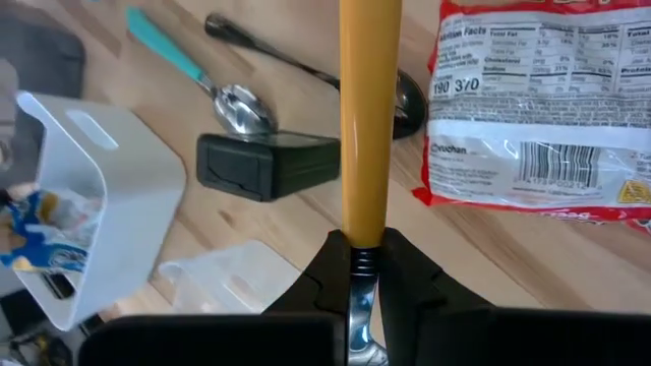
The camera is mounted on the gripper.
<question>Compute the depth of the ramen packet at 539,113 in camera coordinates.</question>
<answer>0.143 m</answer>
<question>Tell me how far into the scene the yellow-handled utensil at 366,113 sits, measured from the camera.</question>
<answer>0.090 m</answer>
<question>Tell me which of the surface at 408,338 and the surface at 98,72 is more distant from the lens.</question>
<answer>the surface at 98,72</answer>
<question>What's the depth to the surface at 310,243?</question>
<answer>0.267 m</answer>
